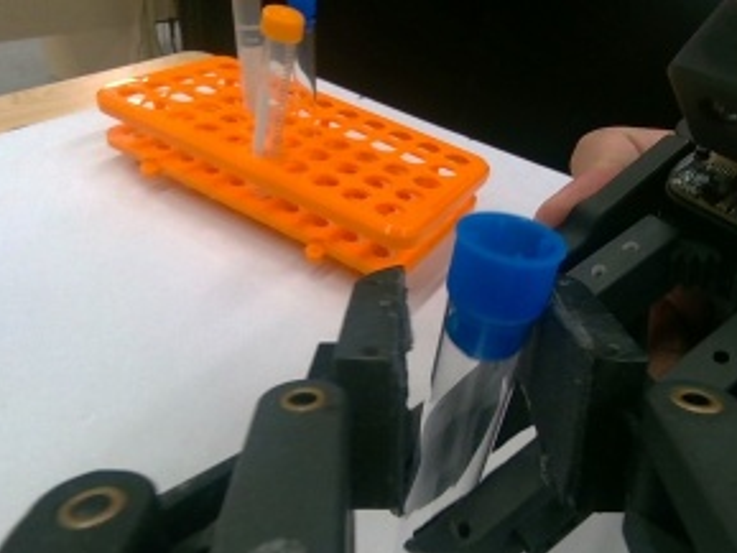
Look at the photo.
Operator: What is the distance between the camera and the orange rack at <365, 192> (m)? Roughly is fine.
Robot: 0.32 m
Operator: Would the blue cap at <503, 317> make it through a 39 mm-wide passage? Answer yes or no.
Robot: yes
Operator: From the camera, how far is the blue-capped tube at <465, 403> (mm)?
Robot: 104 mm
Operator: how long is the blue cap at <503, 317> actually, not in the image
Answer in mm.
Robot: 24 mm
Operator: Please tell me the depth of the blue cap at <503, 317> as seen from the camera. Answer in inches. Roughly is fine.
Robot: 4 in
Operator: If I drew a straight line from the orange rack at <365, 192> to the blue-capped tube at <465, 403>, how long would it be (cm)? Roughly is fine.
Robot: 23 cm
